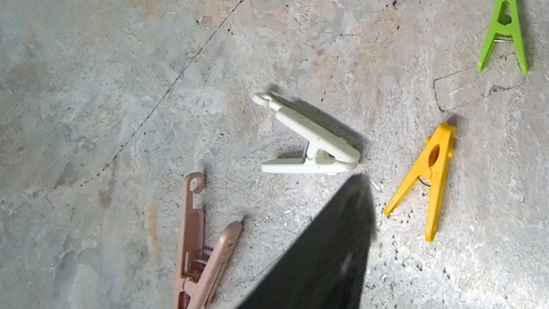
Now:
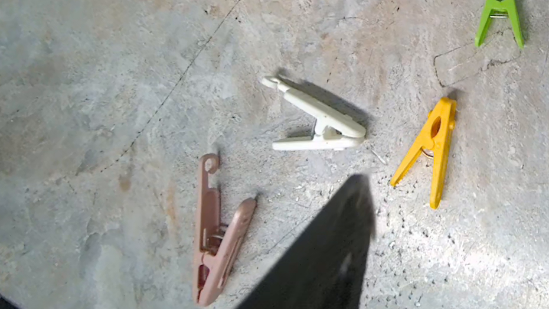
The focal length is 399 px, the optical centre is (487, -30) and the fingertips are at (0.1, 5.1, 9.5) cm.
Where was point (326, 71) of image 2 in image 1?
[320, 89]
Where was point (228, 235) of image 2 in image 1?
[212, 260]
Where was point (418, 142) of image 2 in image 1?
[415, 169]
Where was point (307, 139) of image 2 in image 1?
[299, 162]
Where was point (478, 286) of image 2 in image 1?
out of view
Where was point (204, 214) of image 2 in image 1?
[187, 236]
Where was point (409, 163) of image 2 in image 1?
[405, 192]
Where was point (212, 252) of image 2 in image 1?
[194, 278]
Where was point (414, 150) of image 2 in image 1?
[410, 178]
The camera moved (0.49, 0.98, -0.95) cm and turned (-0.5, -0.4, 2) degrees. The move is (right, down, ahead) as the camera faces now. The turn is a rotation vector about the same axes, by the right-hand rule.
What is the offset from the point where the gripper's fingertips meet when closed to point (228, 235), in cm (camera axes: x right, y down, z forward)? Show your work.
Match in image 1: (212, 260)
Lens distortion: small
Corrected for the turn = (212, 260) rotated by (0.5, 0.4, -2) degrees = (228, 263)
Shift in y = 263 − 235 = 28 px
Pixels from centre = 263 − (-30) = 293 px
Depth = (focal length × move down − pixels from centre × move ahead) ÷ shift = (399 × 0.98 − 293 × (-0.95)) ÷ 28 = (391.02 − (-278.35)) ÷ 28 = 669.37 ÷ 28 = 23.9 cm
Right of the camera ≈ -15.6 cm
Down from the camera ≈ 14.8 cm
From the fingertips = (right, down, depth) − fingertips = (-15.6, 14.8, 23.9) − (0.1, 5.1, 9.5) = (-15.7, 9.7, 14.4) cm
Between the fingers? no
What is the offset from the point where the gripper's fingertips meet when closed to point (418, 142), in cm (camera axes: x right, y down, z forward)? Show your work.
Match in image 1: (415, 169)
Lens distortion: small
Corrected for the turn = (415, 169) rotated by (0.5, 0.4, -2) degrees = (425, 167)
Shift in y = 167 − 142 = 25 px
Pixels from centre = 167 − (-30) = 197 px
Depth = (focal length × move down − pixels from centre × move ahead) ÷ shift = (399 × 0.98 − 197 × (-0.95)) ÷ 25 = (391.02 − (-187.15)) ÷ 25 = 578.17 ÷ 25 = 23.1 cm
Right of the camera ≈ -4.0 cm
Down from the camera ≈ 9.3 cm
From the fingertips = (right, down, depth) − fingertips = (-4.0, 9.3, 23.1) − (0.1, 5.1, 9.5) = (-4.1, 4.2, 13.6) cm
Between the fingers? no
